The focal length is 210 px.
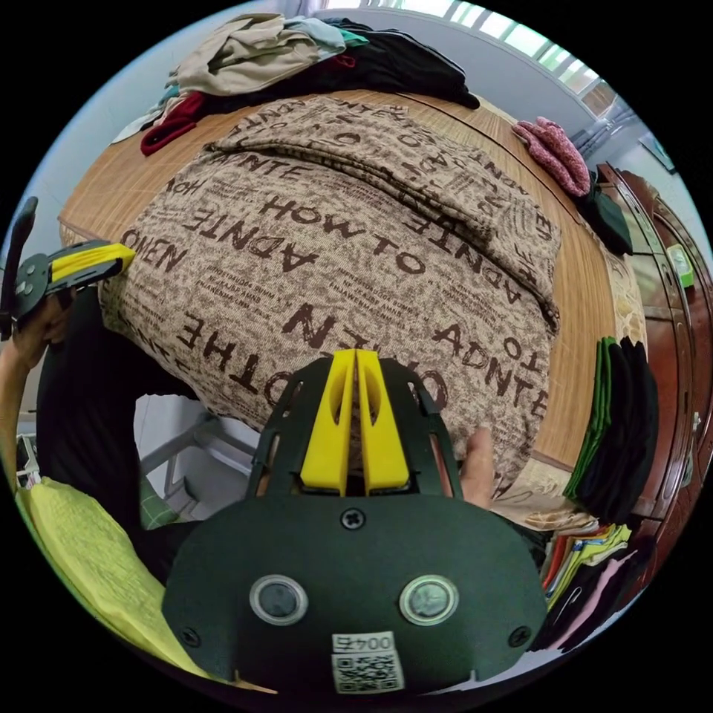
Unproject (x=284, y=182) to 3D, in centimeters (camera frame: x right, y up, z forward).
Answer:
(-8.8, 22.4, 19.5)

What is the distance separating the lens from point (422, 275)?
20.7cm

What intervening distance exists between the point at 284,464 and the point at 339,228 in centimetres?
22.2

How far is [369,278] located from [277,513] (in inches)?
7.82

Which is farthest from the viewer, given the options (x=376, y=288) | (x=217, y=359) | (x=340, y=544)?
(x=376, y=288)

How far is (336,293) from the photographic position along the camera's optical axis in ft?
0.619

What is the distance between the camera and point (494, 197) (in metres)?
0.232

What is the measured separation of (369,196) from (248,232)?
0.491 feet

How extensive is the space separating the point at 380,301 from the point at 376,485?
169mm

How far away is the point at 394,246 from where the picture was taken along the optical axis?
20.6cm

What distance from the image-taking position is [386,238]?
20.6 centimetres

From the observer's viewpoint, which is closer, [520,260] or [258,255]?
[258,255]

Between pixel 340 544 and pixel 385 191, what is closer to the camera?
pixel 340 544

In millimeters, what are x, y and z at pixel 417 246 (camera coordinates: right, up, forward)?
(72, 131, 211)

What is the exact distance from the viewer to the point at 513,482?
0.626ft

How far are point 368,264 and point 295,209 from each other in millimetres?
107

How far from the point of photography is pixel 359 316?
0.191 m

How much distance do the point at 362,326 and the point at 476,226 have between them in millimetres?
188

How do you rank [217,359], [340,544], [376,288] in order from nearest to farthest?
[340,544], [217,359], [376,288]

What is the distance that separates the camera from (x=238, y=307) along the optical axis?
0.564 feet

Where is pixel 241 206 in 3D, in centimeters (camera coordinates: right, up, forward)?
(-13.4, 18.4, 18.4)

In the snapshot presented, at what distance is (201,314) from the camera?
0.166 metres
